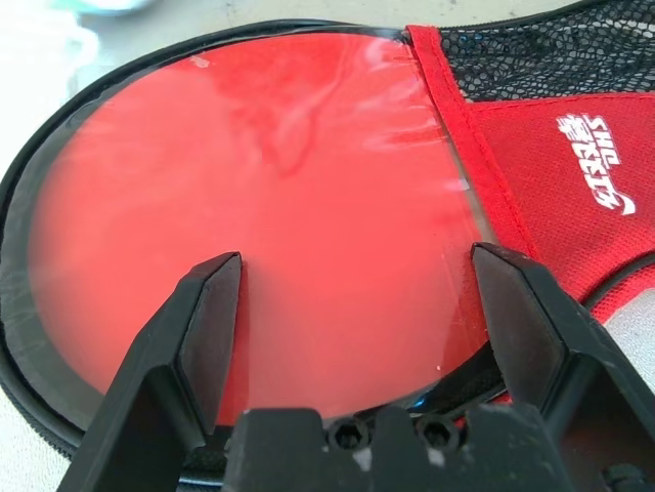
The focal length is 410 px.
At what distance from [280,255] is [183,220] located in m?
0.041

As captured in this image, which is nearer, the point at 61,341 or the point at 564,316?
the point at 564,316

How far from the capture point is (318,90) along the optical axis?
18.0 cm

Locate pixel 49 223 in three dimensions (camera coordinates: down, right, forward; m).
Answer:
(-0.009, -0.105, 0.152)

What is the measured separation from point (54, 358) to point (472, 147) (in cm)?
16.8

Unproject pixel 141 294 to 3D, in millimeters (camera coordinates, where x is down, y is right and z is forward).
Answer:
(16, -64, 139)

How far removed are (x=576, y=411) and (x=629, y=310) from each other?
0.303 feet

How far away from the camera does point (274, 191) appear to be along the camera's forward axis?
0.159 meters

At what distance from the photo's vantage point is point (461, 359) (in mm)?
130

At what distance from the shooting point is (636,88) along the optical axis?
6.51 inches

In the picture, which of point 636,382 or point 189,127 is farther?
point 189,127

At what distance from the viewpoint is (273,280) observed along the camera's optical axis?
14.0 cm

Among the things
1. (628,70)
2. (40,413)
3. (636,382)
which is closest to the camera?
(636,382)

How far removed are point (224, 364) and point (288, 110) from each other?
114 millimetres

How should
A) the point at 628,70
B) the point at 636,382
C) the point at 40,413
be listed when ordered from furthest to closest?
the point at 628,70
the point at 40,413
the point at 636,382

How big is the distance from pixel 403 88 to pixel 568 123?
0.224ft

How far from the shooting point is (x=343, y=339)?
133 mm

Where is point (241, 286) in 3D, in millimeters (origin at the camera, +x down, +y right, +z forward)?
(14, -30, 139)

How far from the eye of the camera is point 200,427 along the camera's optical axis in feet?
0.290

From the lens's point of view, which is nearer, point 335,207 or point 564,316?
point 564,316

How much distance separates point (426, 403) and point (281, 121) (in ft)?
0.406

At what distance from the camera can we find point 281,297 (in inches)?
5.43

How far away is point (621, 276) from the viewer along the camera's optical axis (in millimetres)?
129
